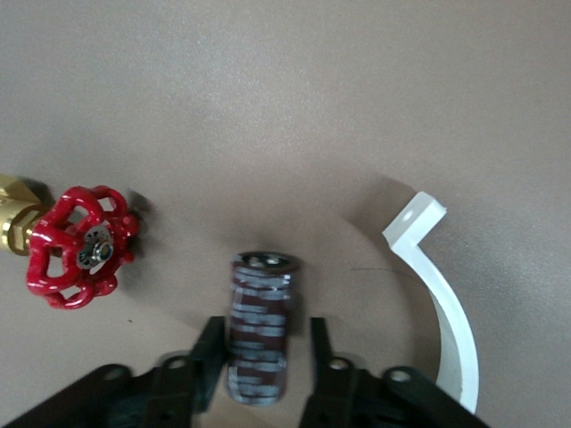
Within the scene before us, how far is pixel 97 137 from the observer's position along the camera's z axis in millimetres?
161

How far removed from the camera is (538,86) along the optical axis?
0.471 feet

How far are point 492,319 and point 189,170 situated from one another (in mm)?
158

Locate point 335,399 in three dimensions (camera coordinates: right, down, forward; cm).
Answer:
(1.3, 4.9, 9.2)

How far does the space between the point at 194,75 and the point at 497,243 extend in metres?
0.156

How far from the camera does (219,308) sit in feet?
0.560

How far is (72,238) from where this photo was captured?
0.409 ft

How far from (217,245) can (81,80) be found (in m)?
0.098

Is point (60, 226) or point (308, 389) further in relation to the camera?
point (308, 389)

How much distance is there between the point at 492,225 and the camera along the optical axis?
0.506 ft

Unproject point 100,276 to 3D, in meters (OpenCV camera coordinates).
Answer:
(-0.079, 0.025, 0.144)

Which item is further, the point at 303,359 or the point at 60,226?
the point at 303,359

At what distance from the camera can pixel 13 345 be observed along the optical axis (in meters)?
0.183

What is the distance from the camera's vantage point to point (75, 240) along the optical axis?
0.412 ft

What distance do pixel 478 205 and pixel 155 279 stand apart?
0.511 feet

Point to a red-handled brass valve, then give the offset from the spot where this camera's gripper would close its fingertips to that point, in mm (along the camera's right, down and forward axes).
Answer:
(81,245), offset (-67, -52, -36)

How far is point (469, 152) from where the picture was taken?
150 mm

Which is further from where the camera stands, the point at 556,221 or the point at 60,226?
the point at 556,221
